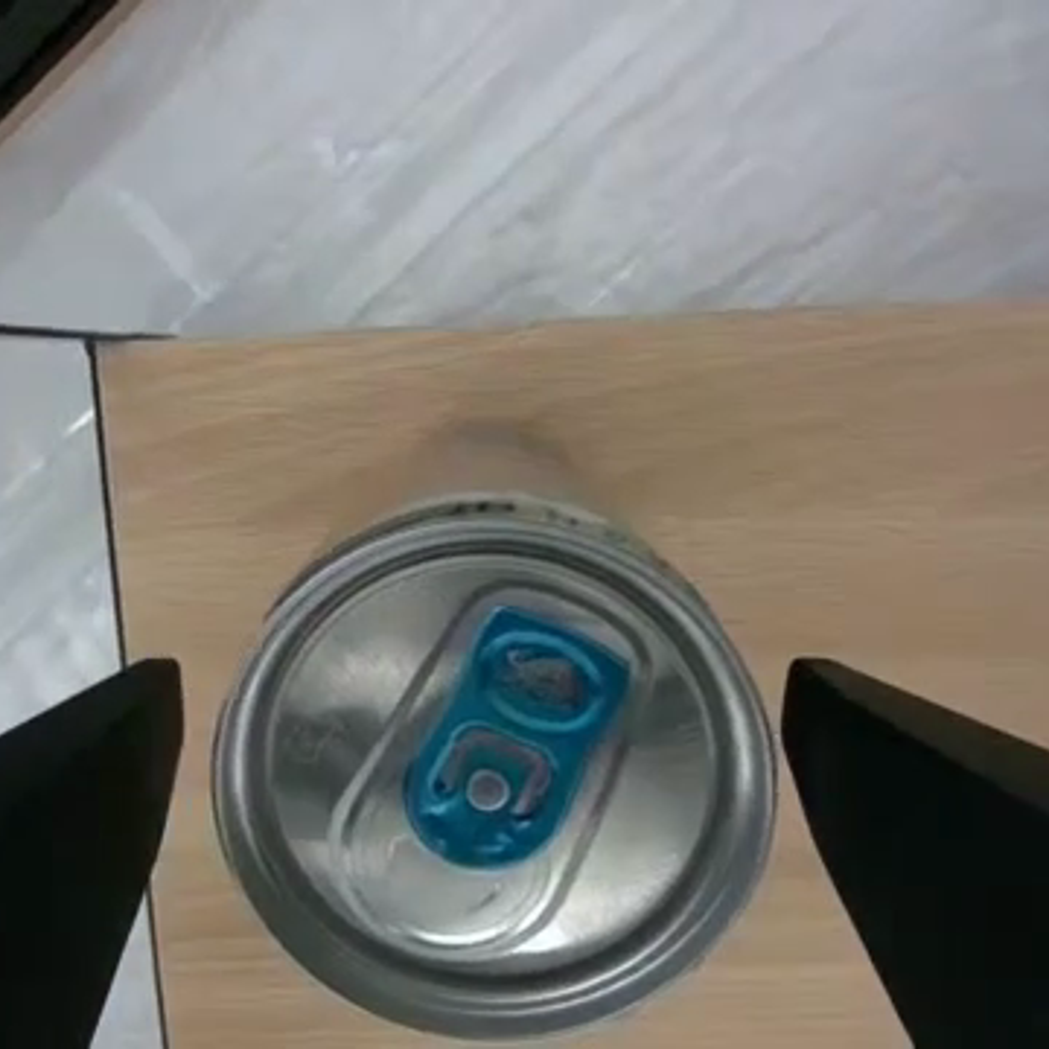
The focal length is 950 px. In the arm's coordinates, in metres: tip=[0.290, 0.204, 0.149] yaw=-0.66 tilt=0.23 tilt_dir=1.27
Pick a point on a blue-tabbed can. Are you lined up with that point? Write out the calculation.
Blue-tabbed can: pixel (488, 761)
Spot straight below the gripper: (474, 698)
Gap right in the picture ≈ 0.002 m
Gap up in the picture ≈ 0.001 m
Picture right, in the arm's axes = (cos(yaw), sin(yaw)) = (cos(-0.66), sin(-0.66)) = (0.790, -0.613)
Picture up, in the arm's axes = (-sin(yaw), cos(yaw)) = (0.613, 0.790)
Move = gap right · picture right + gap up · picture up = 0.002 · (0.790, -0.613) + 0.001 · (0.613, 0.790) = (0.002, 0.000) m
Target = tip + move = (0.290, 0.204) + (0.002, 0.000) = (0.292, 0.204) m
Distance to move = √(0.002² + 0.000²) = 0.002 m
Lined up (within 0.02 m)? 0.002 < 0.02, so yes
